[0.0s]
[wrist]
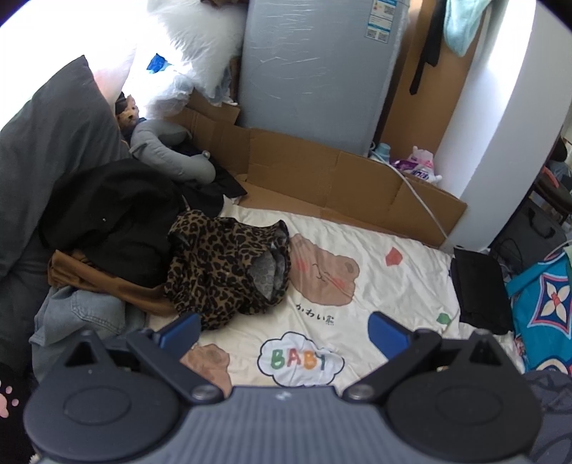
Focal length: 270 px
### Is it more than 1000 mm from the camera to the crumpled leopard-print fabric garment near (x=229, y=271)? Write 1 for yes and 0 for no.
0

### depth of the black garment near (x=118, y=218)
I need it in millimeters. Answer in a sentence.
The z-distance from the camera to the black garment near (x=118, y=218) is 467 mm.

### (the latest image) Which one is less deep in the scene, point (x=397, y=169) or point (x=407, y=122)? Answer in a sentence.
Out of point (x=397, y=169) and point (x=407, y=122), closest to the camera is point (x=397, y=169).

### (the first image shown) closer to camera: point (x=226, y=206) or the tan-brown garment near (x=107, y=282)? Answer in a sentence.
Comparing point (x=226, y=206) and the tan-brown garment near (x=107, y=282), the smaller distance from the camera belongs to the tan-brown garment near (x=107, y=282).

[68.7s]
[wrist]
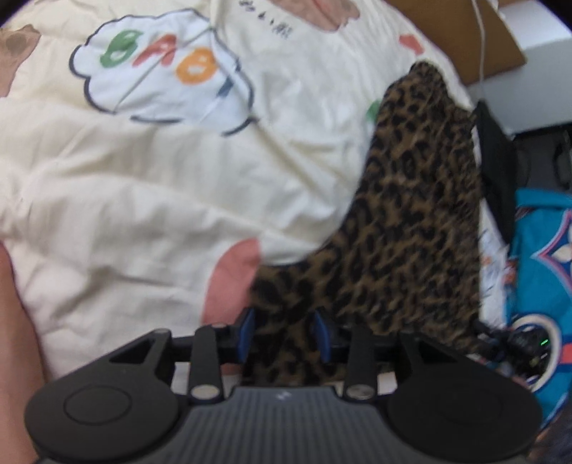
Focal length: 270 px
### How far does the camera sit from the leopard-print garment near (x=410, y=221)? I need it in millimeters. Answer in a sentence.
Looking through the camera, the leopard-print garment near (x=410, y=221) is about 230 mm away.

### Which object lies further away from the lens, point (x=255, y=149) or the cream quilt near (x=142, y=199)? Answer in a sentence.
Between point (x=255, y=149) and the cream quilt near (x=142, y=199), the one lying at greater depth is point (x=255, y=149).

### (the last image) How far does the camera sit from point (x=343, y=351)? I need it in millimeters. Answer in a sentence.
The camera sees point (x=343, y=351) at a depth of 92 mm.

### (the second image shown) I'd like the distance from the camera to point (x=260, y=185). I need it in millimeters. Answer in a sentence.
Measured from the camera, point (x=260, y=185) is 167 mm away.

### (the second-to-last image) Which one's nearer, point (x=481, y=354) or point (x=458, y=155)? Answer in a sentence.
Between point (x=458, y=155) and point (x=481, y=354), the nearer to the camera turns out to be point (x=481, y=354).

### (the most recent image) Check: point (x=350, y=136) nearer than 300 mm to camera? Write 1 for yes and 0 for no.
1

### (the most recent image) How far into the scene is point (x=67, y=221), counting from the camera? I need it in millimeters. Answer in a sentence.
Along the camera's viewing axis, point (x=67, y=221) is 108 mm out.

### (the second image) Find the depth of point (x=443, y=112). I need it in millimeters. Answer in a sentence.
The estimated depth of point (x=443, y=112) from the camera is 254 mm.

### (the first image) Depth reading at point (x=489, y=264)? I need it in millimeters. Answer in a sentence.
The estimated depth of point (x=489, y=264) from the camera is 720 mm.

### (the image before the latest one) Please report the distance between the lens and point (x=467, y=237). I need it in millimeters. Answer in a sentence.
Measured from the camera, point (x=467, y=237) is 756 mm away.

